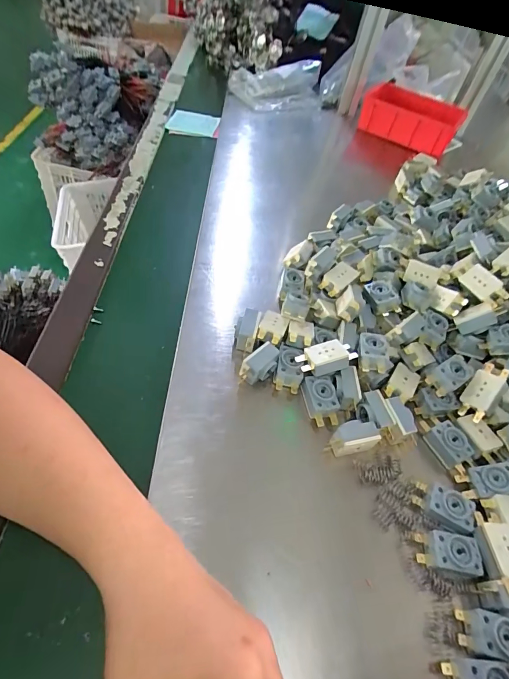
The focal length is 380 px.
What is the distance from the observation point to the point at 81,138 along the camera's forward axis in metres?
1.36

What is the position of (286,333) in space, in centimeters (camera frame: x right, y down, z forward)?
(3.3, -0.6, 40.0)

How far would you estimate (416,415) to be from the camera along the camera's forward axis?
0.39 meters

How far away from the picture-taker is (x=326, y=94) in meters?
0.93

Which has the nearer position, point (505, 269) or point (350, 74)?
point (505, 269)

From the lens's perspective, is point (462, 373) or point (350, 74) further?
point (350, 74)

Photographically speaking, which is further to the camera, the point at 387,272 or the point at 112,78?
the point at 112,78

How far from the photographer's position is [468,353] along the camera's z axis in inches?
16.63

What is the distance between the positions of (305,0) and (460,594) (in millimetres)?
1308

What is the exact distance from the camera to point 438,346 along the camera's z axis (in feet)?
1.41

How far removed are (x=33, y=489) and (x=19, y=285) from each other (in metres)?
0.82

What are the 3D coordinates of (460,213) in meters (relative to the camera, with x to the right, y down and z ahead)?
(0.329, -0.202, 0.614)

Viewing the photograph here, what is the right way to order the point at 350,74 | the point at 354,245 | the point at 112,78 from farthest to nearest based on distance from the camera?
the point at 112,78 → the point at 350,74 → the point at 354,245

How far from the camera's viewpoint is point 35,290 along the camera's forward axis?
3.098 ft

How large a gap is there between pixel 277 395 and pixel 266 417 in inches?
1.20

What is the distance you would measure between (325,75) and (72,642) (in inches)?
43.48

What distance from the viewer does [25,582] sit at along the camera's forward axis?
0.27m

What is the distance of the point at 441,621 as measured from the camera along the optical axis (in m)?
0.28

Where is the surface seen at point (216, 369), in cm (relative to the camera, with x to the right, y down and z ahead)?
(-3.8, 3.0, 38.3)

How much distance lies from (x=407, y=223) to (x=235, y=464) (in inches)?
17.98

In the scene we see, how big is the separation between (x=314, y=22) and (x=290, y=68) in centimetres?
23.8

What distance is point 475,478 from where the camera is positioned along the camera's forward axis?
0.35 m

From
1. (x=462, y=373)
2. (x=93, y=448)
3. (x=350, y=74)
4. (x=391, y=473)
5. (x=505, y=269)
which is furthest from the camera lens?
(x=350, y=74)
